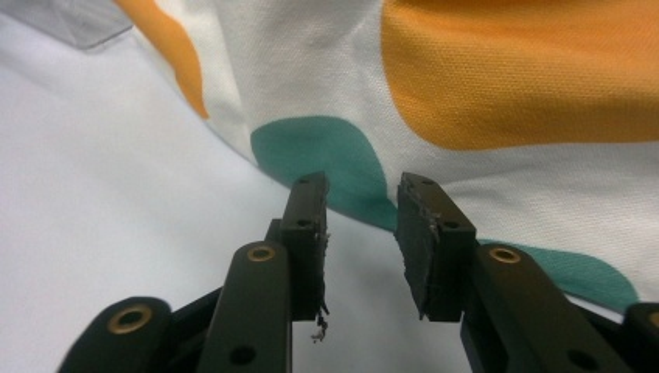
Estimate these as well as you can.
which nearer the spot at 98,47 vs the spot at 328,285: the spot at 328,285
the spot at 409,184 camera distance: 96mm
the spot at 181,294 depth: 137mm
